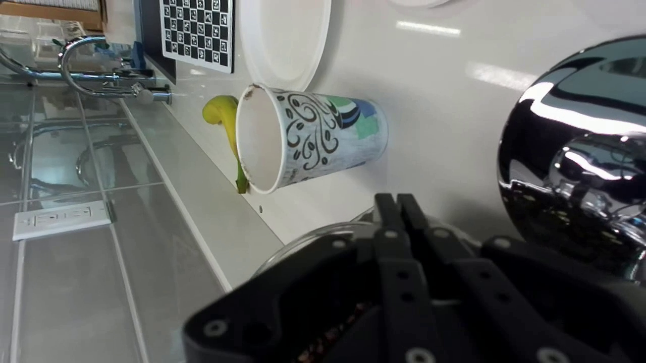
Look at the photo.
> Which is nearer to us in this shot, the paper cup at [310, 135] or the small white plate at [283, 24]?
Going with the paper cup.
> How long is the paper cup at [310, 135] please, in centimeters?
12.5cm.
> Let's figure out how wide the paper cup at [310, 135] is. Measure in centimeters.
That'd be about 6.8cm.
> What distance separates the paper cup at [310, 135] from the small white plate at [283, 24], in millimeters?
Around 246mm, point to point.
